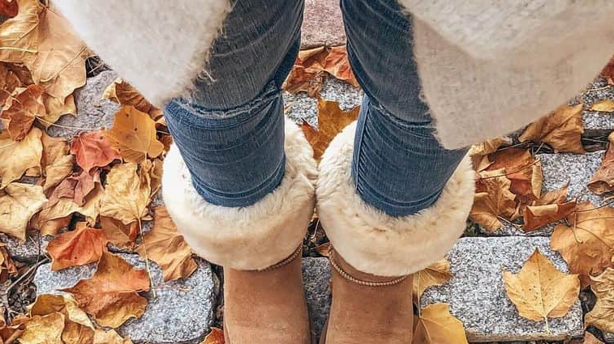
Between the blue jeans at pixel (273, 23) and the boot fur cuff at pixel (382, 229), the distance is 25.8 cm.
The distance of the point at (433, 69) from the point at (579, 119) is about 62.6 cm.
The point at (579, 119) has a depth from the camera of 110.1 cm.
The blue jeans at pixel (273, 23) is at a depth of 61.0 cm.
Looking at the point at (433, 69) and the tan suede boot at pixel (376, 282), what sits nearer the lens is the point at (433, 69).
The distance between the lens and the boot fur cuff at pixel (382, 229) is 81.2 cm.
